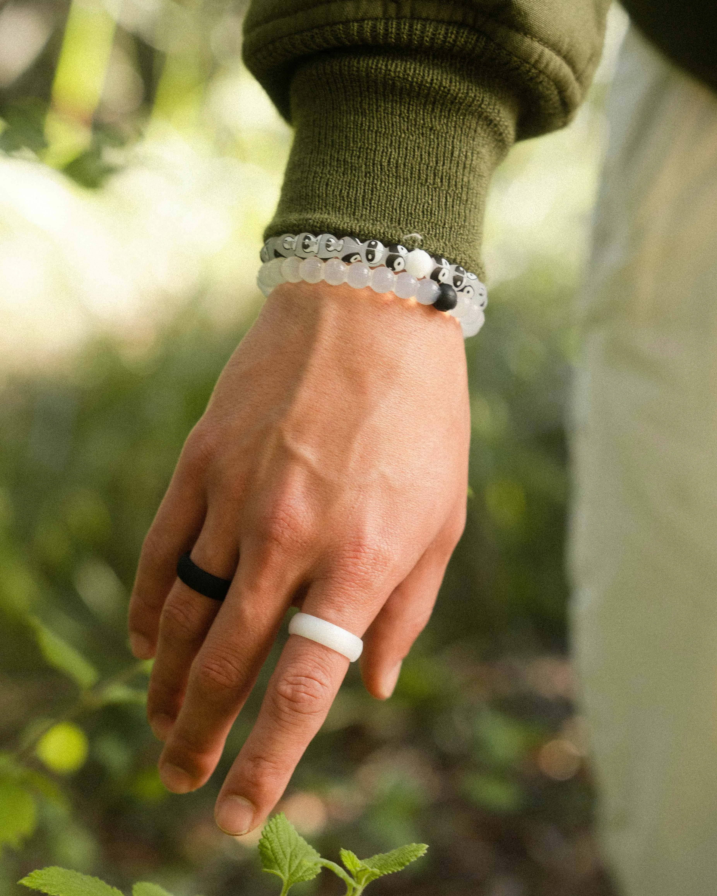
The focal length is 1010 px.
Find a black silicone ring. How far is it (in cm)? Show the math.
Location: (202, 579)
Endpoints: (176, 563), (226, 595)
Apparent size = sqrt((226 - 176)^2 + (595 - 563)^2) = 59 px
Real size: about 1.8 cm
Depth = focal length * real size / apparent size = 1010 * 1.8 / 59 = 30.8 cm
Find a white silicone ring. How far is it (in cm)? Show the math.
Location: (326, 635)
Endpoints: (291, 619), (361, 650)
Apparent size = sqrt((361 - 291)^2 + (650 - 619)^2) = 77 px
Real size: about 2.2 cm
Depth = focal length * real size / apparent size = 1010 * 2.2 / 77 = 28.9 cm
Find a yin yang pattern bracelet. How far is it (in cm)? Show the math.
Location: (375, 272)
Endpoints: (262, 249), (486, 296)
Apparent size = sqrt((486 - 262)^2 + (296 - 249)^2) = 229 px
Real size: about 7.2 cm
Depth = focal length * real size / apparent size = 1010 * 7.2 / 229 = 31.8 cm
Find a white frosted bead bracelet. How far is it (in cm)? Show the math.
Location: (378, 284)
Endpoints: (263, 264), (484, 305)
Apparent size = sqrt((484 - 263)^2 + (305 - 264)^2) = 225 px
Real size: about 7.0 cm
Depth = focal length * real size / apparent size = 1010 * 7.0 / 225 = 31.4 cm
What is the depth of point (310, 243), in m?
0.316
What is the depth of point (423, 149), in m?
0.323
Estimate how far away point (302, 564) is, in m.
0.300
